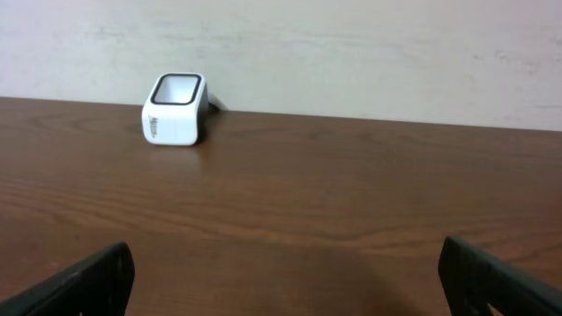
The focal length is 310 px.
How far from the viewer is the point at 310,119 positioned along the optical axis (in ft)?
1.933

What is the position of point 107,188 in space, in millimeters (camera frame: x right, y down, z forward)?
(-224, 40, 391)

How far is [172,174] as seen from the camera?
0.422m

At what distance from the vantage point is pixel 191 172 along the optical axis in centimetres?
43.0

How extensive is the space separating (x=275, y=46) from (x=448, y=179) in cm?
35.2

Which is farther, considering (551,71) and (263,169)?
(551,71)

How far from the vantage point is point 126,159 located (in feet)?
1.480

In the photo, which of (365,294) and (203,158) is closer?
(365,294)

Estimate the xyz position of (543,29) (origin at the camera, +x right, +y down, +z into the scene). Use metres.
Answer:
(0.415, -0.203, 0.476)

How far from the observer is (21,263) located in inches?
11.39

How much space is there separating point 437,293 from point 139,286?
0.890ft

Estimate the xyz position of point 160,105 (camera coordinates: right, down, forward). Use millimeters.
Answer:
(-183, -80, 463)

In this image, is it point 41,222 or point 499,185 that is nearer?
point 41,222

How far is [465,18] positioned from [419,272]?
41.3cm

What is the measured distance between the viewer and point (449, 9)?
0.476 metres

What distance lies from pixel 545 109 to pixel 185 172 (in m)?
0.625

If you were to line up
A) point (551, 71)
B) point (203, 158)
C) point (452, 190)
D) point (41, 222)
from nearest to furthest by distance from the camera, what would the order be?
point (41, 222) < point (452, 190) < point (203, 158) < point (551, 71)

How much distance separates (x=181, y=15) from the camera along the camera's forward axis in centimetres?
52.8

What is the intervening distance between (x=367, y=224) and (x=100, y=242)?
11.39 inches

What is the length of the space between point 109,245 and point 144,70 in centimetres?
38.8

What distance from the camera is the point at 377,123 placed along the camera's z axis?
584 millimetres

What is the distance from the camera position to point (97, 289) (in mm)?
78

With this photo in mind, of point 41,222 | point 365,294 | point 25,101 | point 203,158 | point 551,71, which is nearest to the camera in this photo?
point 365,294
